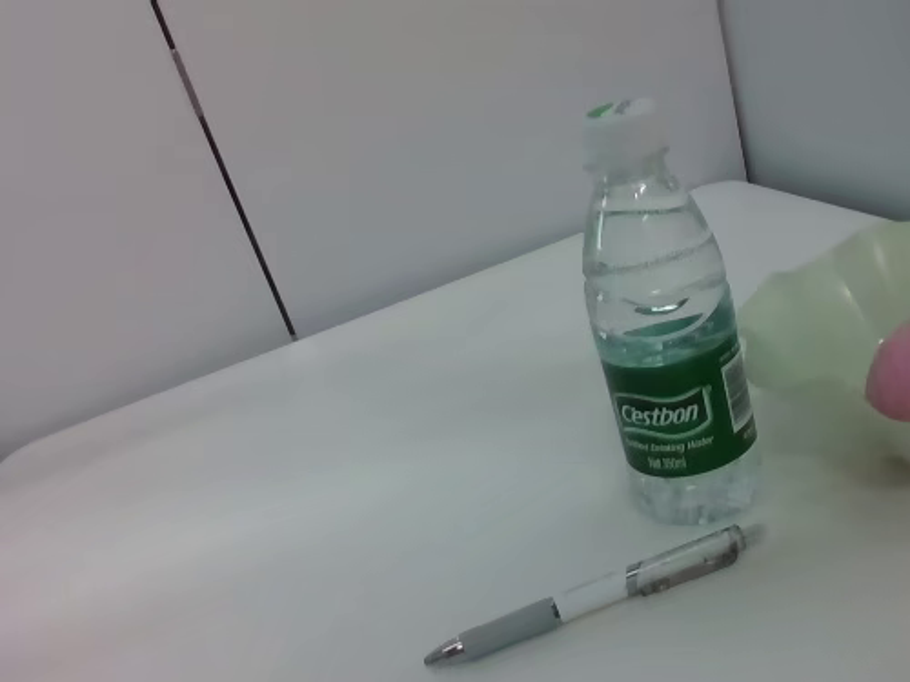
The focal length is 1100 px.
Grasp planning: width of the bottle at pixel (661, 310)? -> ~2.3 inches
